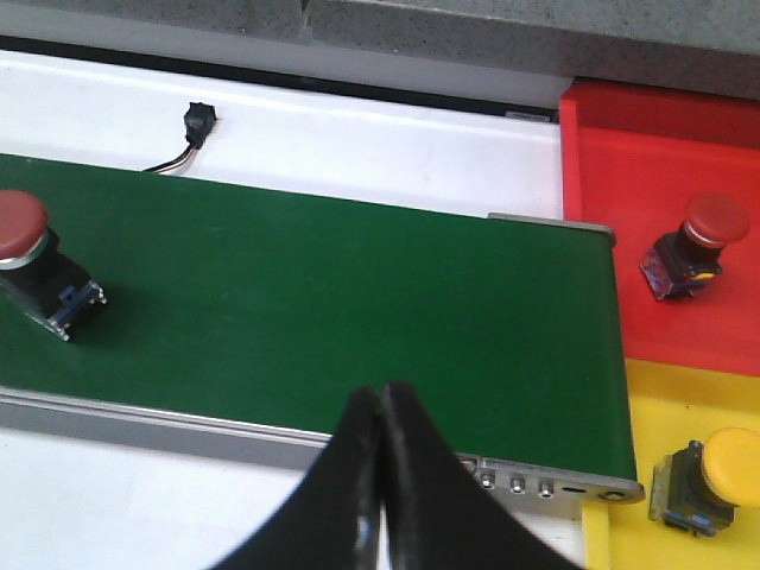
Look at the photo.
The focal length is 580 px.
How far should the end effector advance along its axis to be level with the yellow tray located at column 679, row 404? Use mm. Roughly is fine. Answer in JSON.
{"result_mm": 207}
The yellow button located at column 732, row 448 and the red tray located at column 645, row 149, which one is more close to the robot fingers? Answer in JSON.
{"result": "yellow button"}
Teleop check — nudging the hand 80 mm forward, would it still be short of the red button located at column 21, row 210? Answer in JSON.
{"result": true}
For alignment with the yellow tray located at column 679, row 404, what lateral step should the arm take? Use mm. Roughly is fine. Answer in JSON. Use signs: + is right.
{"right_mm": 184}
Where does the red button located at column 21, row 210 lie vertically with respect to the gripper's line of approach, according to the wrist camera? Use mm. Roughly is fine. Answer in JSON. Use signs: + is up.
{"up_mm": 6}
